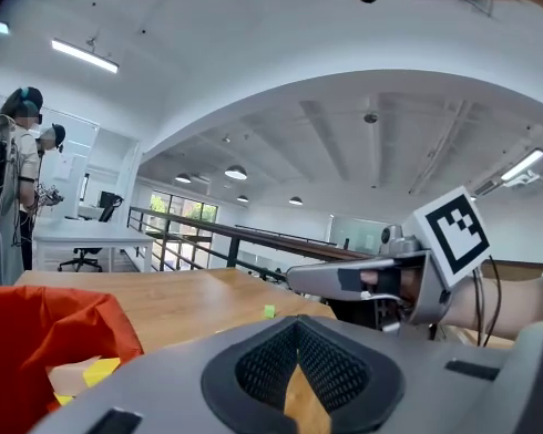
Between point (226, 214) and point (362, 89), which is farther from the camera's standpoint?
point (226, 214)

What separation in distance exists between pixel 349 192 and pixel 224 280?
5.706 meters

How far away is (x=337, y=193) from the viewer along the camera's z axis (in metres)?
5.653

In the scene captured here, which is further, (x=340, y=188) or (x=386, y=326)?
(x=340, y=188)

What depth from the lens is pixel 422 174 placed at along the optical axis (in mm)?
3334

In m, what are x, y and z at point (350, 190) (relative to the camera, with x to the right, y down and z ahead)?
(2.756, -0.970, 5.458)

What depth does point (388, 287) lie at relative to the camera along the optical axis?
11.4 cm

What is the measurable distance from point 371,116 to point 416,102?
37.78 inches

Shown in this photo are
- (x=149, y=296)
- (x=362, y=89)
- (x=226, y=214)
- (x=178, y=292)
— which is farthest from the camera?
(x=226, y=214)

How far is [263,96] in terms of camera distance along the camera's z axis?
132.3 cm

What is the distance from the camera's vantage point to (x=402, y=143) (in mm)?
2910

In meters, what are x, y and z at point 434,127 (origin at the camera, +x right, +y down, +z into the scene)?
(2.960, -1.809, 2.098)

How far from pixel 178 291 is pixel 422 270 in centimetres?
66.6

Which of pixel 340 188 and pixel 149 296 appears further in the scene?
pixel 340 188

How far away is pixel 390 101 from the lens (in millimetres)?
2042

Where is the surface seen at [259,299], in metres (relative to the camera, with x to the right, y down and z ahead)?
(-0.051, 0.319, 0.602)

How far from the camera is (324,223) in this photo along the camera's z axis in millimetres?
5699

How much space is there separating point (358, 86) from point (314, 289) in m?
1.408

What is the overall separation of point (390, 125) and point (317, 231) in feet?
13.132

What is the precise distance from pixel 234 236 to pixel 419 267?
116.3 cm

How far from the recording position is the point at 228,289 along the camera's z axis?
2.113 ft

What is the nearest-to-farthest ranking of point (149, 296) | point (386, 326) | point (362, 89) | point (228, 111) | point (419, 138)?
point (386, 326)
point (149, 296)
point (362, 89)
point (228, 111)
point (419, 138)

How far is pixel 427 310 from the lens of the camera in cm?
8.0
